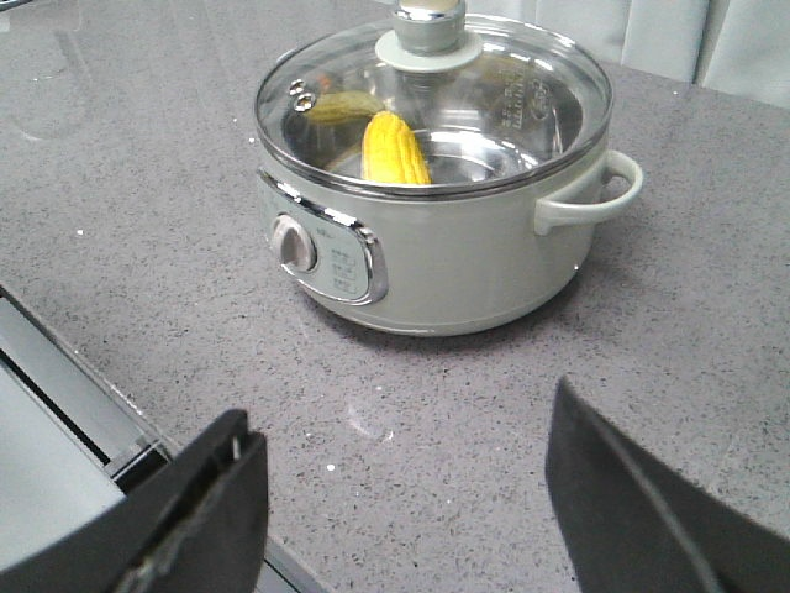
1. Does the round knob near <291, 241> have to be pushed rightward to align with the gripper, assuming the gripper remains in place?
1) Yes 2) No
1
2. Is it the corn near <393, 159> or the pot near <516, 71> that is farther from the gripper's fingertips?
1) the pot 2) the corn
1
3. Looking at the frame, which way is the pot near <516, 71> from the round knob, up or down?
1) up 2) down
1
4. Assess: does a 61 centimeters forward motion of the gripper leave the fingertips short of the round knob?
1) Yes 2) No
2
